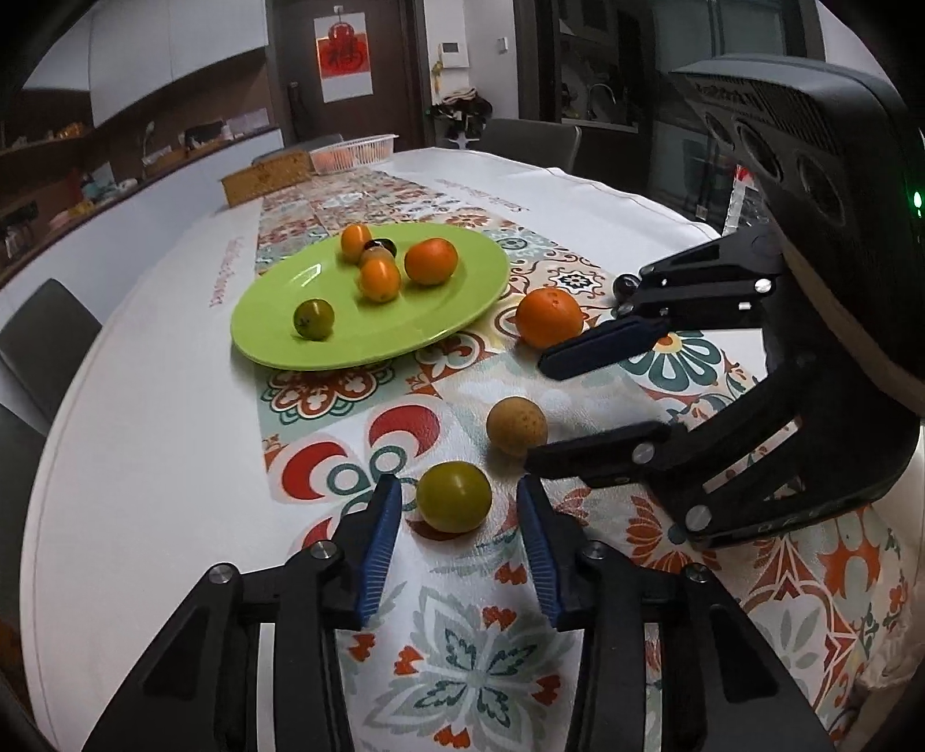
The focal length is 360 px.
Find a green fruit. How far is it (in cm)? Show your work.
Pixel: (454, 491)
Edges: (416, 497), (491, 497)
Span in the image = 491 - 416 = 75 px
Actual span ≈ 2.8 cm
Depth = focal length * actual span / span in the image = 360 * 2.8 / 75 = 13.4 cm
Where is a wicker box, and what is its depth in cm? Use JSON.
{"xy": [284, 170], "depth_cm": 74.9}
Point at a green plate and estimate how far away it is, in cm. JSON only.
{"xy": [444, 301], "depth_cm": 24.0}
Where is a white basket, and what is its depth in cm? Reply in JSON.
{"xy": [339, 158], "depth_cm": 78.7}
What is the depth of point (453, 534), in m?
0.14
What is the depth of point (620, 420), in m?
0.17
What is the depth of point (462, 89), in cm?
163.6
